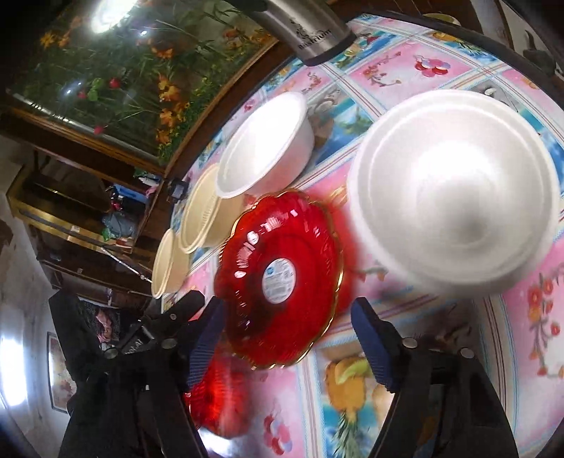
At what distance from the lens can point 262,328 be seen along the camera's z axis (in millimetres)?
197

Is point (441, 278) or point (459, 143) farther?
point (459, 143)

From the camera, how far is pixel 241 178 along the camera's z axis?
26.9 cm

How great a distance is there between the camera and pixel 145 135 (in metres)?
1.112

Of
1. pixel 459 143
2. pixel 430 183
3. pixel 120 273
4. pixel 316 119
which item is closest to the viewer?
pixel 459 143

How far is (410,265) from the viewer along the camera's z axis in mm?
91

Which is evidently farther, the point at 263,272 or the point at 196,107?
the point at 196,107

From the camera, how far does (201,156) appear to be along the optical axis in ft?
1.882

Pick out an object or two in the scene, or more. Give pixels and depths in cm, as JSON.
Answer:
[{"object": "white foam dish", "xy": [454, 190], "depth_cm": 11.5}, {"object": "small red plate", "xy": [282, 275], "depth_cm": 20.7}]

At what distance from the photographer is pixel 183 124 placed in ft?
3.562

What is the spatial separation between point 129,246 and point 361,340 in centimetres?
225.9

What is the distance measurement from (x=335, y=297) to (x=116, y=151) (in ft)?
5.398

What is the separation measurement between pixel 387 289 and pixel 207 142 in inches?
24.81

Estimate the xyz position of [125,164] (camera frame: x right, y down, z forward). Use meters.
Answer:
(-1.271, -0.613, 1.269)

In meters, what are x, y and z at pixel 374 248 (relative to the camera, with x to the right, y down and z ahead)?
(0.044, 0.003, 0.106)

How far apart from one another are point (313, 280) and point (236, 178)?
0.550ft

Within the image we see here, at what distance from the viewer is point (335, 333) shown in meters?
0.152

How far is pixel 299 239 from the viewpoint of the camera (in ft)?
0.643
